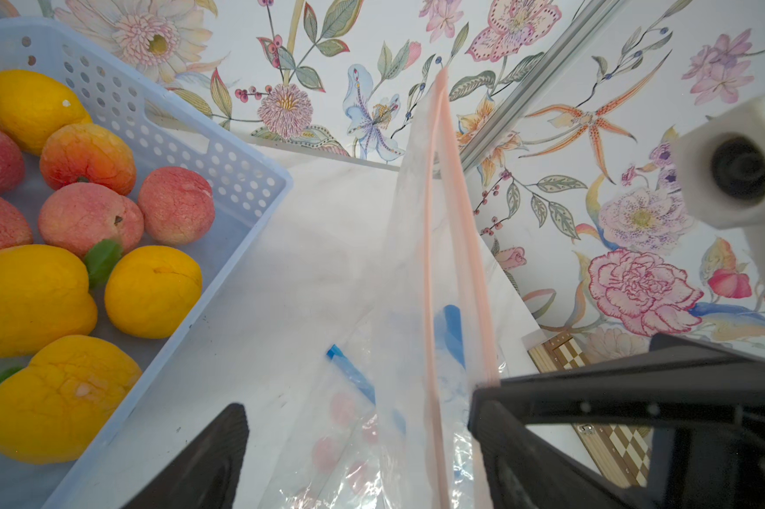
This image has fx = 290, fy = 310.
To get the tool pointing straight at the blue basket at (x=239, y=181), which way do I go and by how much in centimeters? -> left by 13.2, up by 1.2
